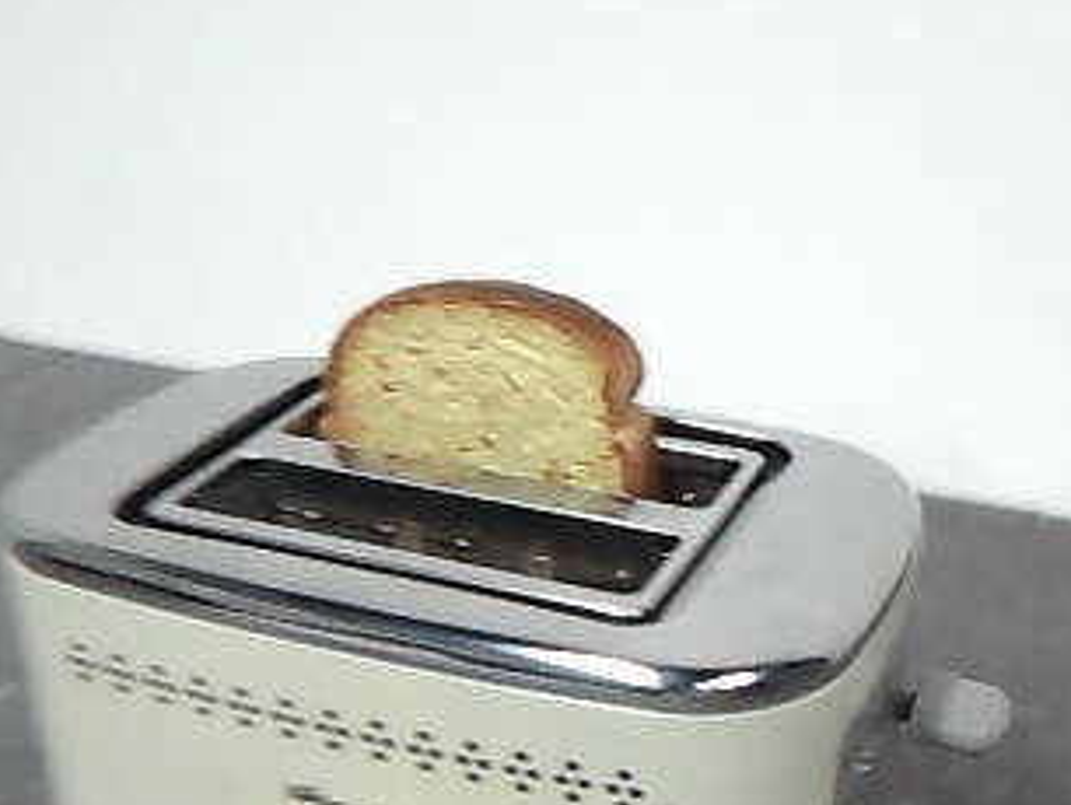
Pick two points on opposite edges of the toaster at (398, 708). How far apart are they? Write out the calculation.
Physical size: about 24.7 cm
Opposite edges: (52, 780), (909, 603)
Size in the image = sqrt((909 - 52)^2 + (780 - 603)^2) = 875 px
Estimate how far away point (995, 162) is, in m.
0.754
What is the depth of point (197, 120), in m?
0.887
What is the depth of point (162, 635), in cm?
40.4
